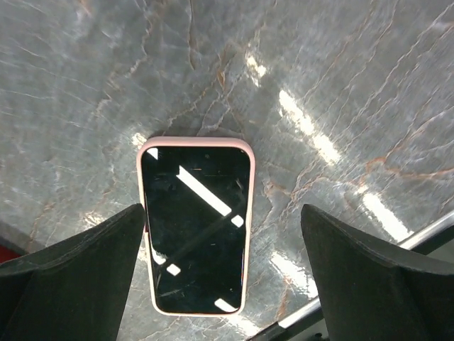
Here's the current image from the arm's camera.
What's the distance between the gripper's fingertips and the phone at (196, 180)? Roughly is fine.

4 centimeters

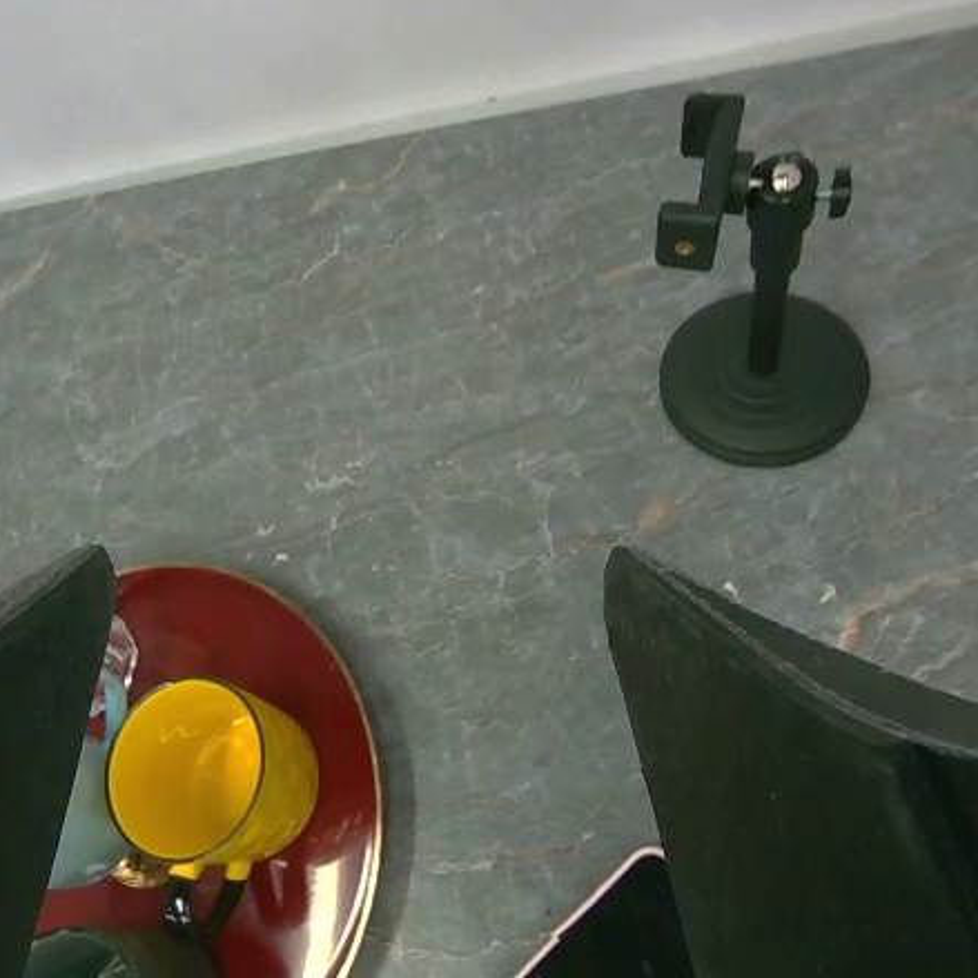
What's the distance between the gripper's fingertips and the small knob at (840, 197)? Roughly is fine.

31 centimeters

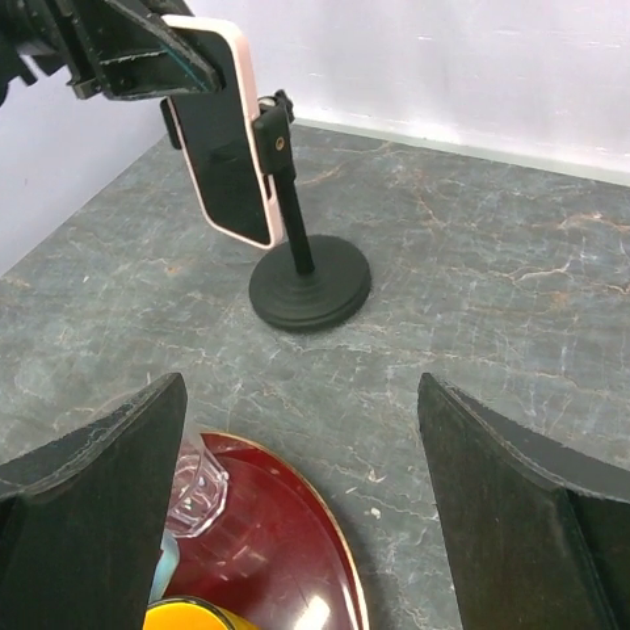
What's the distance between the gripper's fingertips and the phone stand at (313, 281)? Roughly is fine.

31 centimeters

